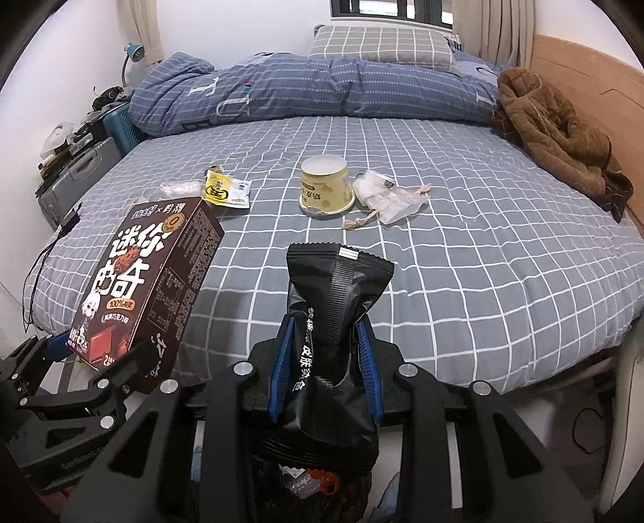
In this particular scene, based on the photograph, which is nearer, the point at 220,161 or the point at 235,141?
the point at 220,161

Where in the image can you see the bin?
[322,491]

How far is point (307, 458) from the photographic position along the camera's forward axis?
0.228 feet

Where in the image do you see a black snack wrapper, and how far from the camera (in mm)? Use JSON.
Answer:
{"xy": [334, 322], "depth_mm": 108}

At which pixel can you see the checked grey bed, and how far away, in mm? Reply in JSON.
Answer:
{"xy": [463, 258], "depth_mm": 294}

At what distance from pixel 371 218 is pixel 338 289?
24.3cm

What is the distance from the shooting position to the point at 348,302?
111 mm

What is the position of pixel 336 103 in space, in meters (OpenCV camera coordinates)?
(0.028, -0.548, 0.728)

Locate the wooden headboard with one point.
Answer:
(596, 81)

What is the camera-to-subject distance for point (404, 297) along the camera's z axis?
0.833 ft

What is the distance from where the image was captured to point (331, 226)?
34.0 cm

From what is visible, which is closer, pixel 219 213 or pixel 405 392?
pixel 405 392

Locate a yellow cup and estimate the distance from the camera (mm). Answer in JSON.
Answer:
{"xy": [327, 188], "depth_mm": 326}

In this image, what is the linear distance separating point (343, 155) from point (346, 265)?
1.530 feet

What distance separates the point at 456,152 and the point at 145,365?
27.81 inches

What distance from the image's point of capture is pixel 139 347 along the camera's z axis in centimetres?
10.3

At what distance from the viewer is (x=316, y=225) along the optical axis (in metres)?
0.35

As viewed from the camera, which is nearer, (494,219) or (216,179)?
(494,219)

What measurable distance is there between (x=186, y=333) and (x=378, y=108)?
0.85 m

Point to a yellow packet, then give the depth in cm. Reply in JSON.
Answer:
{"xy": [226, 190], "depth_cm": 38.5}

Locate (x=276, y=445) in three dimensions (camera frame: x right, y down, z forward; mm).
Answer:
(-18, 65, 69)

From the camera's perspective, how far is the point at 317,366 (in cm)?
9.5

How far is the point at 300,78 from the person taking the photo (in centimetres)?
66.6
